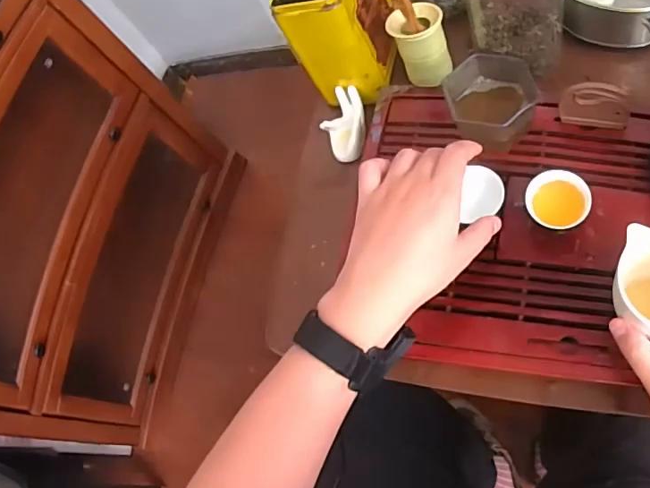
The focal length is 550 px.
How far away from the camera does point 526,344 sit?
0.43m

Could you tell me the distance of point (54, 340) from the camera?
1.07 metres

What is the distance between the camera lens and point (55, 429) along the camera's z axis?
3.681 feet

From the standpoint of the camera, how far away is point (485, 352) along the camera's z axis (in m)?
0.44

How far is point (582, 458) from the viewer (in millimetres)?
528

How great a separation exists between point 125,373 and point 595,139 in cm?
121.2

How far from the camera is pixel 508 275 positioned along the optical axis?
1.491 ft

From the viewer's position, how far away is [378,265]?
1.230 feet

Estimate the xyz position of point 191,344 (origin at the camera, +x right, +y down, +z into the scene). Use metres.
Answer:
(-0.374, 0.254, 1.471)

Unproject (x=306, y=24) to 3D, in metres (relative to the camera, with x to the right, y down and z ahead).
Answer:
(-0.030, -0.220, 0.527)

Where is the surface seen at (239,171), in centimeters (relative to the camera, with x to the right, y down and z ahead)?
(-25.8, -21.6, 162.1)

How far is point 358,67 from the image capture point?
0.59 m

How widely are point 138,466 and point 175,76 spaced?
122.2 centimetres

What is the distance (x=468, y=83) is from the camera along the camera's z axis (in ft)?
1.54
